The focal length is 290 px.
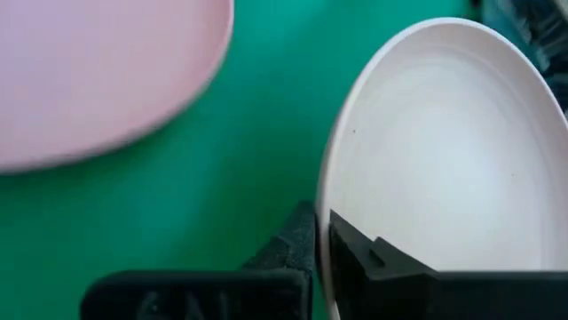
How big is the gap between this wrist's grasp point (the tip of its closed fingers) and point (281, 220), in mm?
60

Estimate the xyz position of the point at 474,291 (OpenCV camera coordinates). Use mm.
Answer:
(23, 16, 35)

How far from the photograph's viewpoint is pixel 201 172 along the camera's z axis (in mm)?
147

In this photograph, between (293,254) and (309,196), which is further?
(309,196)

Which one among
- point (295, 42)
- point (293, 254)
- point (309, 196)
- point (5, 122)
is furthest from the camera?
point (295, 42)

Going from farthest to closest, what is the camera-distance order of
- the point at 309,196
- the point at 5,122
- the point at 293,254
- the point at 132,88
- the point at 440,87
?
the point at 309,196 > the point at 440,87 > the point at 132,88 > the point at 5,122 > the point at 293,254

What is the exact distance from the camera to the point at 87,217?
11.6 centimetres

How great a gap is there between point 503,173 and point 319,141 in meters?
0.115

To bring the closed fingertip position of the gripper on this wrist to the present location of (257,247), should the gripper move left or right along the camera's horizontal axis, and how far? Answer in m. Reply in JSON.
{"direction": "left", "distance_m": 0.025}

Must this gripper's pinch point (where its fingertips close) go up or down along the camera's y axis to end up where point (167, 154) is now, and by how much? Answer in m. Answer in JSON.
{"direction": "up", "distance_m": 0.022}

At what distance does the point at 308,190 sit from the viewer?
0.599 ft

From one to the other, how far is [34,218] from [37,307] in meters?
0.032

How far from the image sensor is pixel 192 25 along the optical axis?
0.507ft

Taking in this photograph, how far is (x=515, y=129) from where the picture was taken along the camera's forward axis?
0.175 meters

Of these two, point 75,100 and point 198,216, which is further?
point 198,216

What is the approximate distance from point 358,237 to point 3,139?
124 mm

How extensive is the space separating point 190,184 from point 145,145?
28mm

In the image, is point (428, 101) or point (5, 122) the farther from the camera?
point (428, 101)

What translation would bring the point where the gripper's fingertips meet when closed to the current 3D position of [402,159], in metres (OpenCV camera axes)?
(0.049, -0.019, 0.037)

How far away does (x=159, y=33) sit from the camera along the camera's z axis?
147mm

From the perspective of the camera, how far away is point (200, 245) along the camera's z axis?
13.8cm

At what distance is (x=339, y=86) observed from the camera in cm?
22.6

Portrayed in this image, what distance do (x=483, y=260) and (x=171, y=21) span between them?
0.218 m

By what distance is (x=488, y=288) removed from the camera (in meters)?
0.035

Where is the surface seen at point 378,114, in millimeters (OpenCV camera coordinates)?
(44, -22, 136)

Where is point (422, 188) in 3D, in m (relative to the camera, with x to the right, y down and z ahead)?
(0.073, 0.014, 0.152)

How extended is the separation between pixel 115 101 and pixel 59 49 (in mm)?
31
